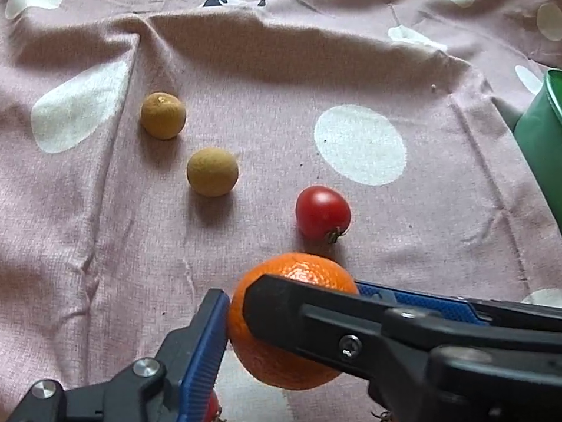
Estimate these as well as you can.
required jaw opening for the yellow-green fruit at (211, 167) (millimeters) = 26
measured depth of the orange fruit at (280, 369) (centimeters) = 9.7
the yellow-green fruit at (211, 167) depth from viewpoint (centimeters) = 17.3
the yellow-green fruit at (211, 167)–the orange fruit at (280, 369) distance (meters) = 0.108
